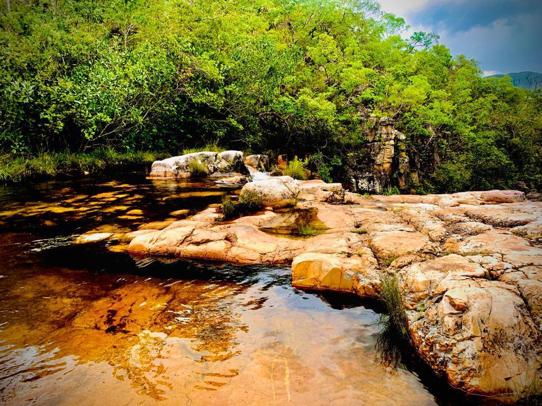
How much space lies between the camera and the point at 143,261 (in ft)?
14.8

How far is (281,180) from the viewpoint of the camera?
8.34 metres

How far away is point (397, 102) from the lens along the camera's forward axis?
65.3 feet

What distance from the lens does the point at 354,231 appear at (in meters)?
5.19

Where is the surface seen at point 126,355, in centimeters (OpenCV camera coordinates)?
(-137, 145, 246)

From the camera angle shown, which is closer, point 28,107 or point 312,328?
point 312,328

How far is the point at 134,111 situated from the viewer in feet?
40.1

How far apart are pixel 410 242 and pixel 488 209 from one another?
2503 millimetres

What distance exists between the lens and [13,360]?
93.8 inches

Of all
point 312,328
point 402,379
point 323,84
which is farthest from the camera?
point 323,84

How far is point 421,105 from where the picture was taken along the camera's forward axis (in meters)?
19.8

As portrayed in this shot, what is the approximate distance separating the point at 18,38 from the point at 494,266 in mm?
17414

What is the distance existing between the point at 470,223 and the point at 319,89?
56.6 ft

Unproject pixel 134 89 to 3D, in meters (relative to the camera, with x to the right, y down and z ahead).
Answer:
(-6.14, -5.14, 11.70)

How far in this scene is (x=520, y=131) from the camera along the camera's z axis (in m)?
19.7

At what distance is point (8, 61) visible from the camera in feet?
31.5

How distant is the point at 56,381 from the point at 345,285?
3228 mm

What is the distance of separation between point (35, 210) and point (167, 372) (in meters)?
7.15

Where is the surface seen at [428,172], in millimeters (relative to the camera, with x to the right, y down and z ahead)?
(13417, -2638, 22141)

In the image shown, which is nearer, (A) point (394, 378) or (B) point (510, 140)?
(A) point (394, 378)

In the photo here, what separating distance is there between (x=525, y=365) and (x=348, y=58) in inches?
876

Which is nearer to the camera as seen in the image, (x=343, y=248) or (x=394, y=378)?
(x=394, y=378)

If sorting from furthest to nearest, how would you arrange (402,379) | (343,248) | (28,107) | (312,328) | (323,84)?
(323,84)
(28,107)
(343,248)
(312,328)
(402,379)
